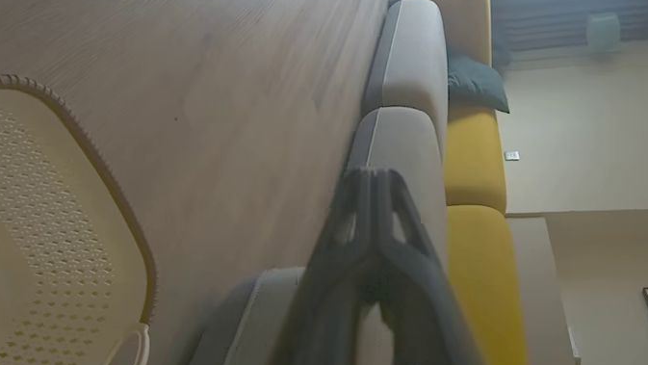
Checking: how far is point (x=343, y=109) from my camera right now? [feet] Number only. 6.0
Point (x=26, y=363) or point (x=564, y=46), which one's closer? point (x=26, y=363)
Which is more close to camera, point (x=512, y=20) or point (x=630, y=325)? point (x=630, y=325)
